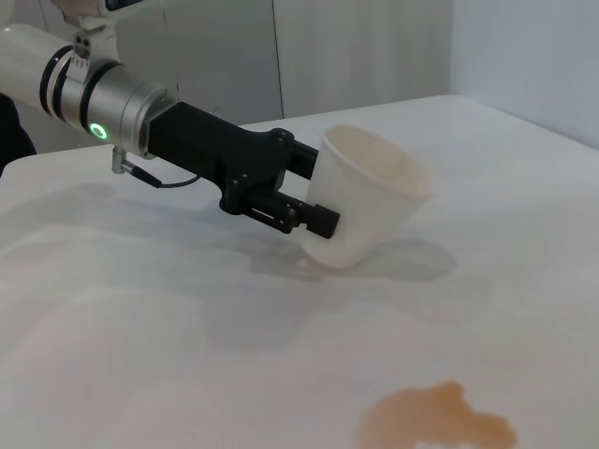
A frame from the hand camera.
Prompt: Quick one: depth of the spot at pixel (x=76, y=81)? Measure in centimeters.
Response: I'd say 37.5 centimeters.

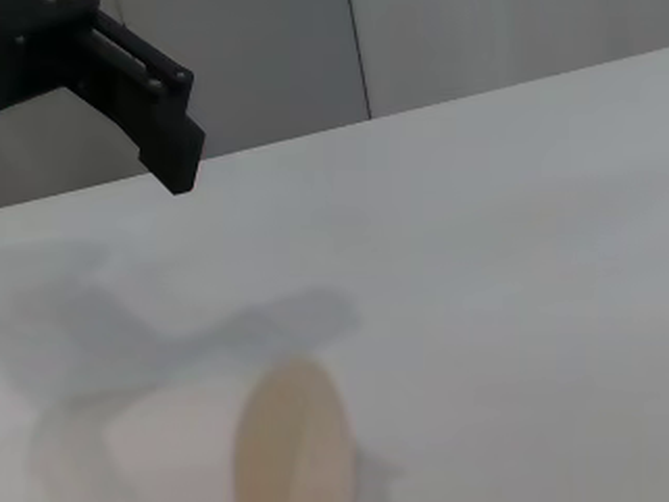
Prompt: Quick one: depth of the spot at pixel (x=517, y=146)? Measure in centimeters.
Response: I'd say 71.8 centimeters.

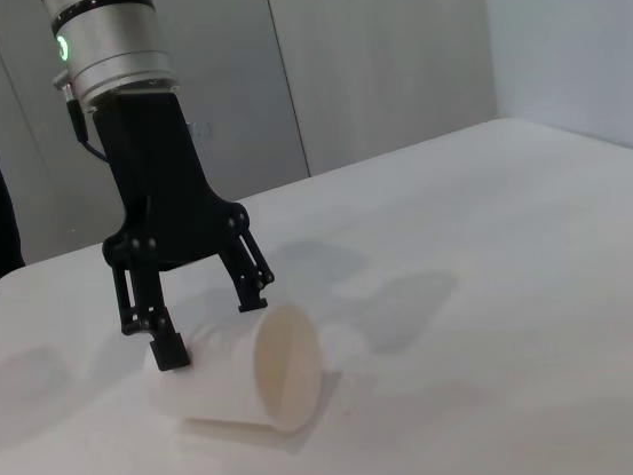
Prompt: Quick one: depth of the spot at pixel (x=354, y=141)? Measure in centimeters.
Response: I'd say 180.3 centimeters.

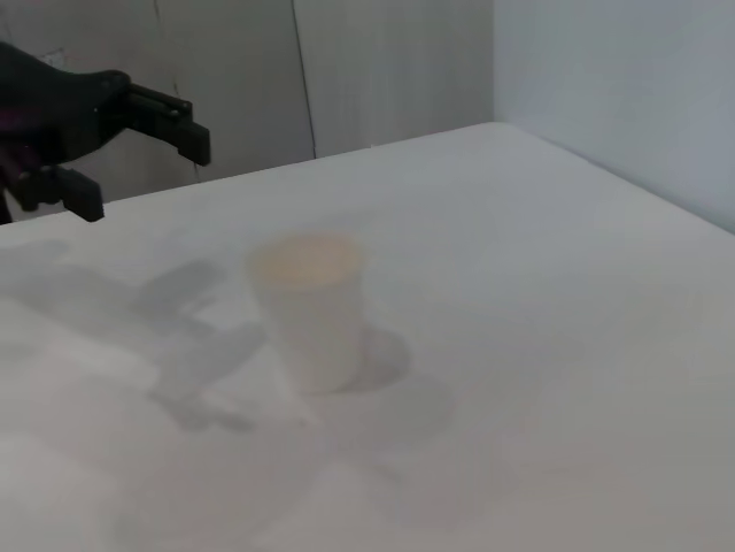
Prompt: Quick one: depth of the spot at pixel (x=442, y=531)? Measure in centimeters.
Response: I'd say 33.9 centimeters.

